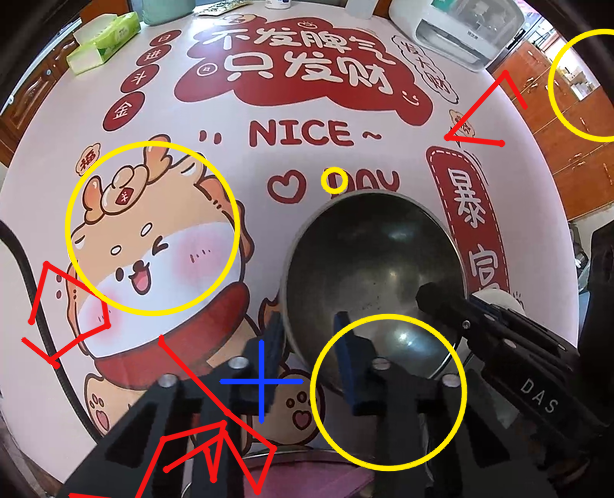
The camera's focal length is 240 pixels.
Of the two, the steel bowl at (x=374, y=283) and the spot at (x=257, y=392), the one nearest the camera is the spot at (x=257, y=392).
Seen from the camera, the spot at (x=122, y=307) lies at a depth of 13 cm.
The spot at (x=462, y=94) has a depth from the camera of 28 cm.
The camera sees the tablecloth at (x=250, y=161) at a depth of 17 cm.
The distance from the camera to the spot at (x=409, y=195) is 19 cm.
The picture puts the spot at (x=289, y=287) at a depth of 11 cm.
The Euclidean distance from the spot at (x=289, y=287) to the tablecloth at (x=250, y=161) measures 12 cm.
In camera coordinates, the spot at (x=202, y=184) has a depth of 16 cm.
